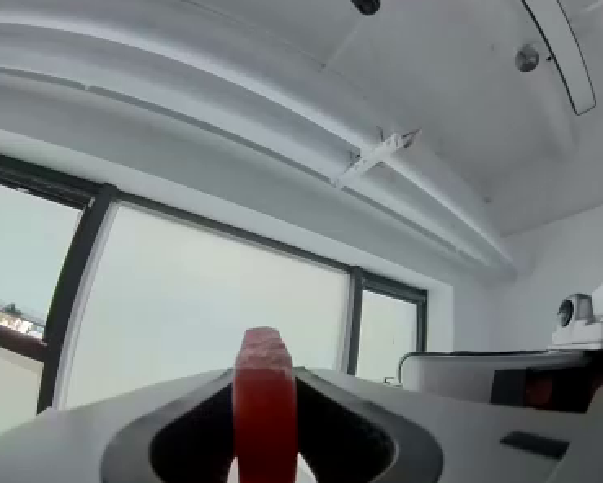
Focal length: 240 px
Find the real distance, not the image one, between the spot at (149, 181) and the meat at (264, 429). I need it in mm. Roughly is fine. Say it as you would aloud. One thousand one hundred seventy-nine millimetres.
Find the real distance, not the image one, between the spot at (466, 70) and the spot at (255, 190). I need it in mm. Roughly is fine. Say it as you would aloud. One thousand three hundred eighty-four millimetres.
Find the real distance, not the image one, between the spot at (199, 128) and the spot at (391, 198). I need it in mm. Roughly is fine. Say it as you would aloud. One thousand six millimetres.
